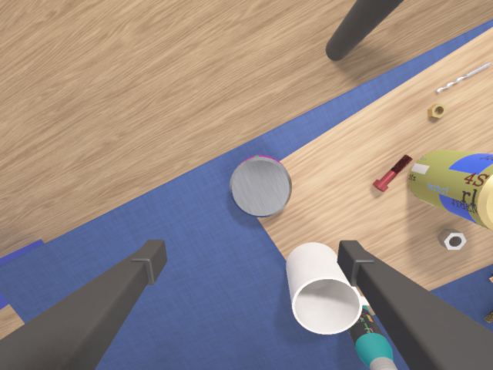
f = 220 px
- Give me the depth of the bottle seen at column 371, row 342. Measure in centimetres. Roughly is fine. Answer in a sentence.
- The distance from the camera to the bottle seen at column 371, row 342 is 29 centimetres.
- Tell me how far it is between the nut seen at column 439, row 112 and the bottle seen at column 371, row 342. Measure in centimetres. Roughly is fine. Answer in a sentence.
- The 3D distance between the nut seen at column 439, row 112 and the bottle seen at column 371, row 342 comes to 31 centimetres.
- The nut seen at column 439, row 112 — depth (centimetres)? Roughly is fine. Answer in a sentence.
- Relative to the camera, the nut seen at column 439, row 112 sits at a depth of 28 centimetres.
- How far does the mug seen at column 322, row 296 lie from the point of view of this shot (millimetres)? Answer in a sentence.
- The range from the camera to the mug seen at column 322, row 296 is 336 millimetres.
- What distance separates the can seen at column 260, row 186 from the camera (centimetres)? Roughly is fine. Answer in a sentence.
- The range from the camera to the can seen at column 260, row 186 is 29 centimetres.
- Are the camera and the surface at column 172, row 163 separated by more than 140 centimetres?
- no
